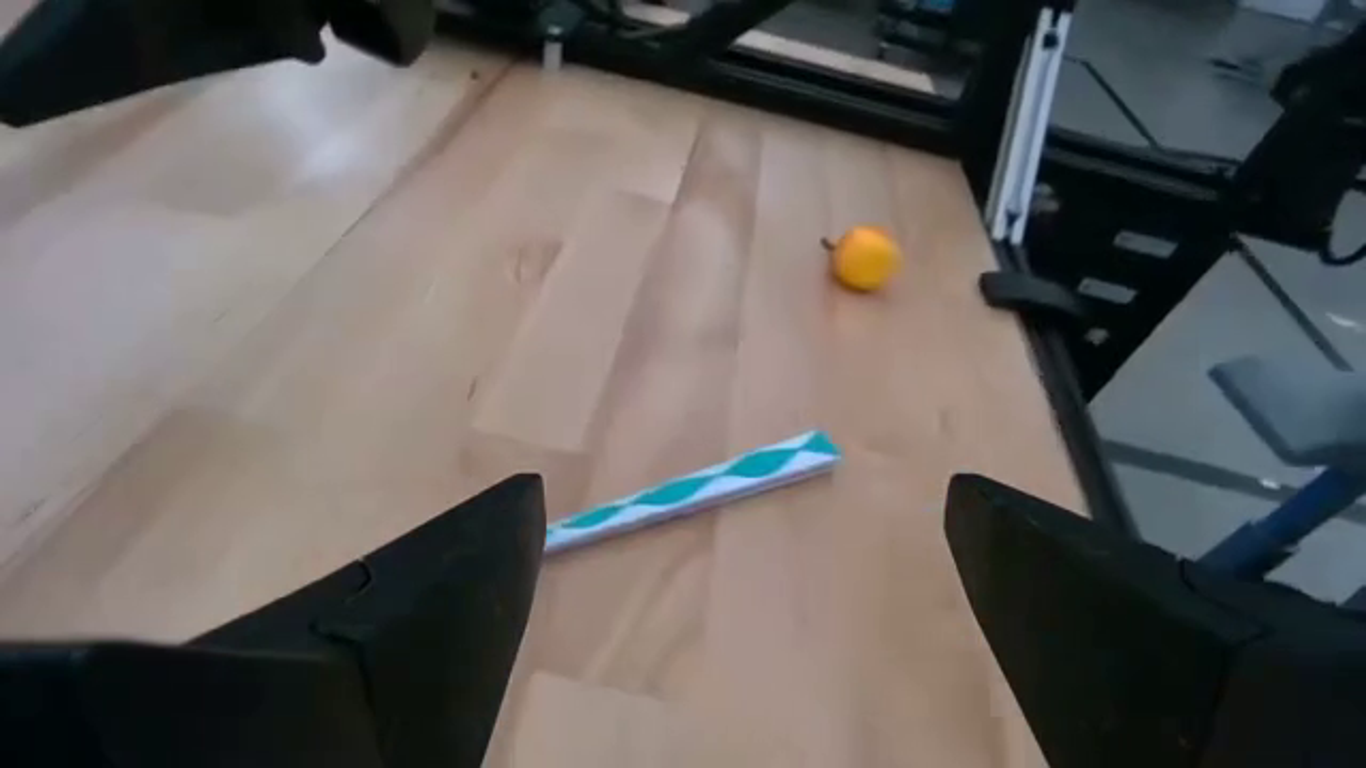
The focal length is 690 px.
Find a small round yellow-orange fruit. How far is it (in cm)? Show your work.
Position in the image: (865, 254)
Edge pixels: (835, 277), (892, 241)
Size in pixels = √((892 − 835)² + (277 − 241)²) = 67 px
Physical size ≈ 3.3 cm
Distance = focal length × physical size / size in pixels = 690 × 3.3 / 67 = 34.0 cm
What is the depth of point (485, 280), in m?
0.307
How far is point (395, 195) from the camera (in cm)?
34.1
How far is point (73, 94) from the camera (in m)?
0.169
